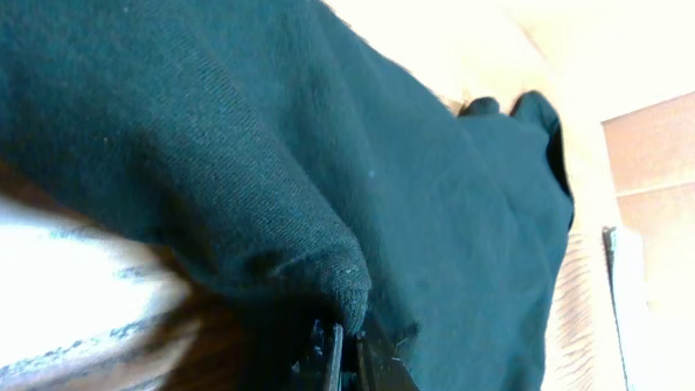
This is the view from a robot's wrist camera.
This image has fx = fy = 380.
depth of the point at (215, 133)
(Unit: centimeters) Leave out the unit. 10.0
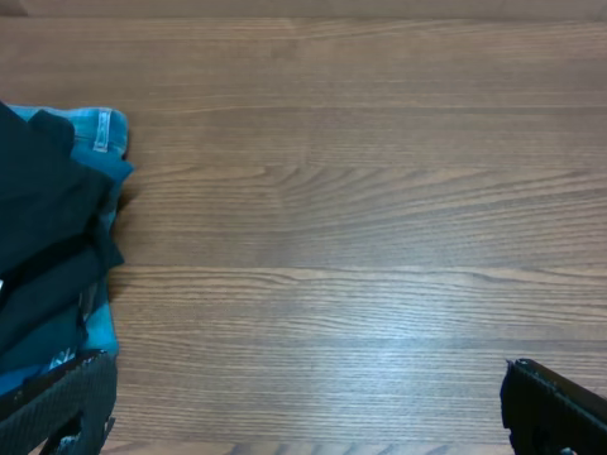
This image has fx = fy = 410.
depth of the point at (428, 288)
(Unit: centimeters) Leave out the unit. 41.0
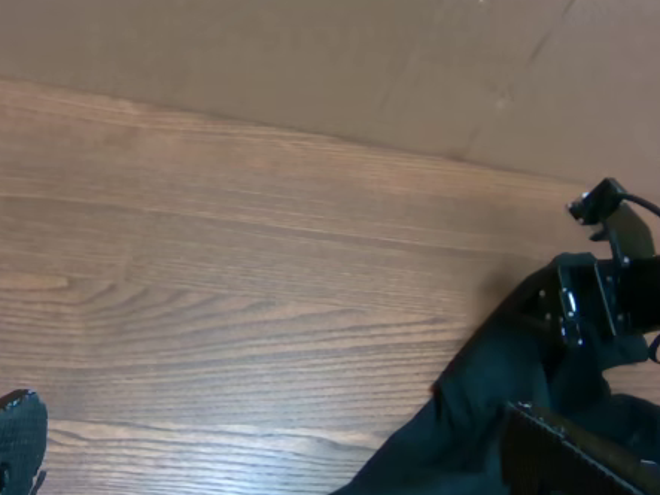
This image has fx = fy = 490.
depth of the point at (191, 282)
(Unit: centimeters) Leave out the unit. 44.1
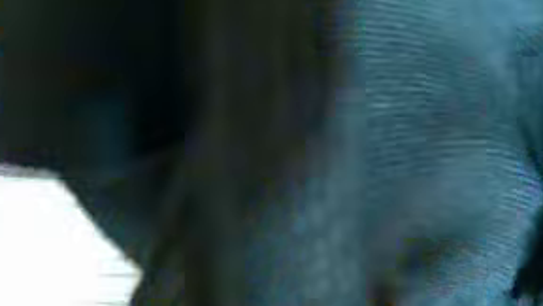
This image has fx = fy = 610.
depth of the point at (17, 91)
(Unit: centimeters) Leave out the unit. 8.1
